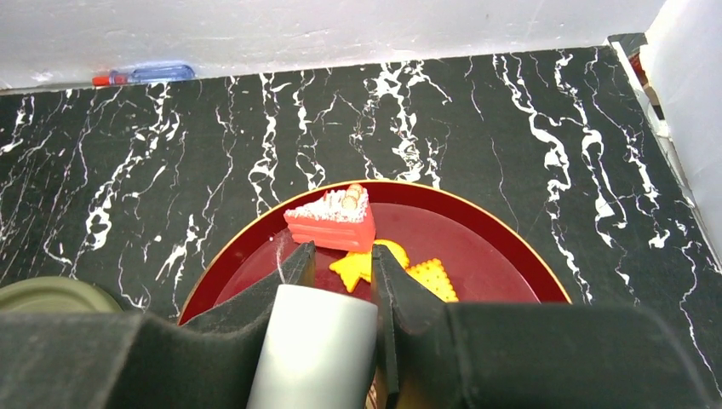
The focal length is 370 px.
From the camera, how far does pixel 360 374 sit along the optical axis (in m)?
0.083

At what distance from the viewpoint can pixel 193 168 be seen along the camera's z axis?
0.367 metres

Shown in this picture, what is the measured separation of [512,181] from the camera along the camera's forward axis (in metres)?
0.341

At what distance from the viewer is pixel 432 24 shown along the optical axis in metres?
0.391

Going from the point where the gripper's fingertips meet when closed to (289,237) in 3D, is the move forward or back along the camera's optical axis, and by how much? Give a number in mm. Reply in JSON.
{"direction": "forward", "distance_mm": 173}

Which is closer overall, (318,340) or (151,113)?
(318,340)

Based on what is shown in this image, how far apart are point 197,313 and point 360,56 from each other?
1.014 ft

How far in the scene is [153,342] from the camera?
3.9 centimetres

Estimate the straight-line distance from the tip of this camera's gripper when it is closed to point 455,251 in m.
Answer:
0.184

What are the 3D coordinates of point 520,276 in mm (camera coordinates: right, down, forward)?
(129, 55, 298)

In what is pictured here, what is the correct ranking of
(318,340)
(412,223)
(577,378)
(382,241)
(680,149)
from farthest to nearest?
(680,149), (412,223), (382,241), (318,340), (577,378)

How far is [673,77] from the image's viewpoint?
39.1 centimetres

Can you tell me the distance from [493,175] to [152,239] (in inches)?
12.60

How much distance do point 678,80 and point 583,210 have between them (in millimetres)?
202

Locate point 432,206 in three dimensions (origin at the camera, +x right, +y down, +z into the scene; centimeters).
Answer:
(6.2, -0.1, 32.2)

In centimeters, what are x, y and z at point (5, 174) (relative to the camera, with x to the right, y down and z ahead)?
(-36.7, -3.5, 37.7)

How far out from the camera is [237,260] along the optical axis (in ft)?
1.015

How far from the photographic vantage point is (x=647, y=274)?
11.69 inches

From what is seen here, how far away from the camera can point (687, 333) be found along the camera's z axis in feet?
0.906

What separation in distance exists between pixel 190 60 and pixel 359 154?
0.236 m

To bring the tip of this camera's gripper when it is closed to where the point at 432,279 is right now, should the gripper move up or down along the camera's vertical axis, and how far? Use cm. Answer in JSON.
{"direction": "down", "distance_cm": 3.9}

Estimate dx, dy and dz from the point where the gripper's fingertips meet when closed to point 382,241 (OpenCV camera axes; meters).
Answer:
(0.025, 0.009, 0.150)

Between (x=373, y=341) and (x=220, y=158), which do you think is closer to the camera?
(x=373, y=341)

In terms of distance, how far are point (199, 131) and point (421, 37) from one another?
0.259 m

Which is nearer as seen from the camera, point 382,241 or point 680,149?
point 382,241

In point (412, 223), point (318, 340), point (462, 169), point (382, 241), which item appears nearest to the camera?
point (318, 340)

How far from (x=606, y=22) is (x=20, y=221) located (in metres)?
0.636
